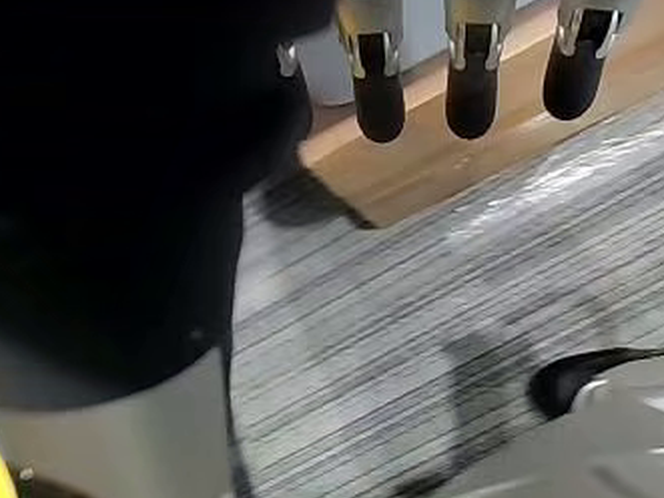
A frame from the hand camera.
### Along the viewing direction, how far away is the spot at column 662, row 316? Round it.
20in.

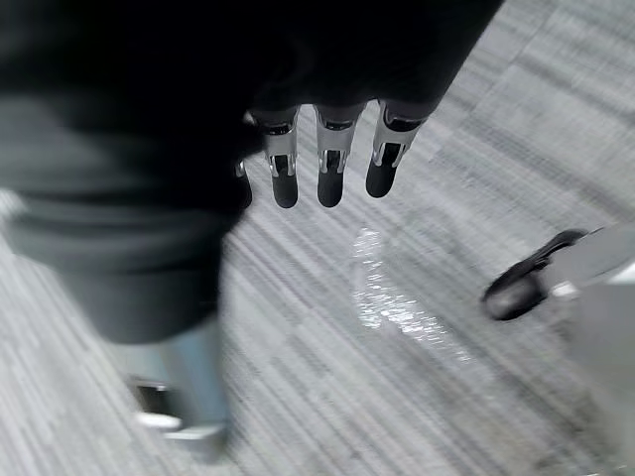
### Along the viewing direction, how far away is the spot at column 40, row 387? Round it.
41in.

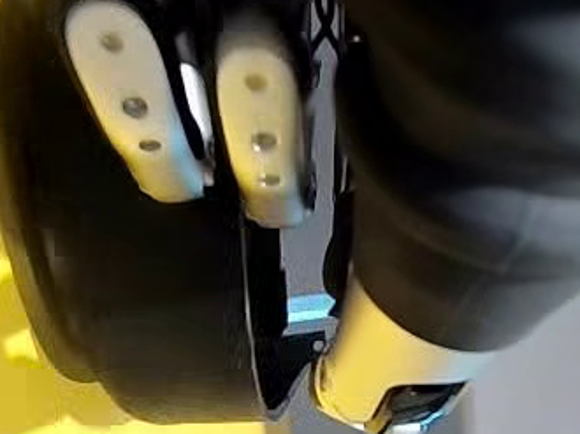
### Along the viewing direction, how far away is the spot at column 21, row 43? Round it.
5in.

